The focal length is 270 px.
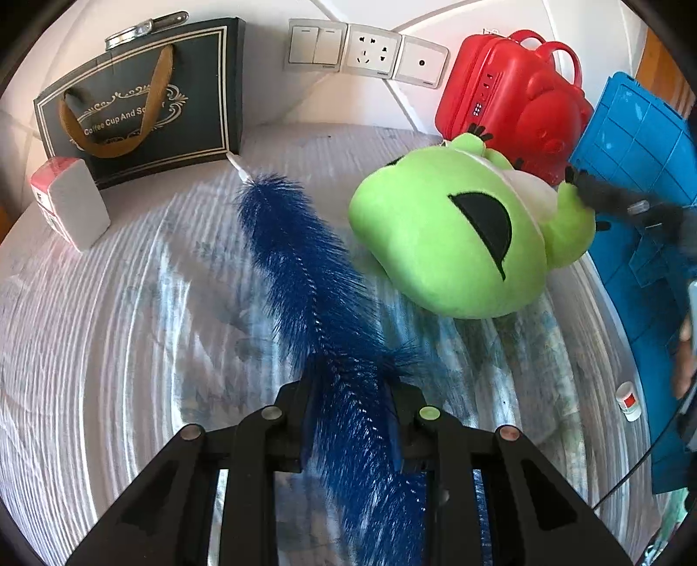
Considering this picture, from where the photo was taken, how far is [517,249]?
4.46 inches

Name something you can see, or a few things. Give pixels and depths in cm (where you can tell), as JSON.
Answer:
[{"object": "green plush frog", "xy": [452, 230], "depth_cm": 11.8}, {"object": "cloth-covered table", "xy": [109, 327]}, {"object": "long blue bristle brush", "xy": [301, 260]}, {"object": "white-and-red box", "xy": [69, 200]}, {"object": "blue crate", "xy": [641, 174]}, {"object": "black gift bag", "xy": [143, 105]}]

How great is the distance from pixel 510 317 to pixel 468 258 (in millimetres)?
128

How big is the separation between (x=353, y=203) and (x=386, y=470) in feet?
0.480

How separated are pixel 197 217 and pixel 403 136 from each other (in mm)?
341

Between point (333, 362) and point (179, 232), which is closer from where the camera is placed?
point (333, 362)

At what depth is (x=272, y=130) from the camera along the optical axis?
0.326 meters

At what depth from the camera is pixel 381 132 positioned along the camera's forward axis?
373mm

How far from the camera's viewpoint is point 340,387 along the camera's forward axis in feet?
0.341

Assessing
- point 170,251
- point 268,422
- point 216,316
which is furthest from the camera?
point 170,251

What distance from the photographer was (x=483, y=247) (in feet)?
0.374

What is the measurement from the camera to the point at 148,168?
232 millimetres

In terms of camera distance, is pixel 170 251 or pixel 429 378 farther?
pixel 170 251

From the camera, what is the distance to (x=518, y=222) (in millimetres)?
112

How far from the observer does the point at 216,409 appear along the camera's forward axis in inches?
5.13

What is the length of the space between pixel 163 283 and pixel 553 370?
332 millimetres

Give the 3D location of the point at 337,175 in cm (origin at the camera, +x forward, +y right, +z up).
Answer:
(27.4, -1.0, 13.0)

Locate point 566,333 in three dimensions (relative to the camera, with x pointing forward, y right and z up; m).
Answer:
(0.206, 0.228, -0.040)
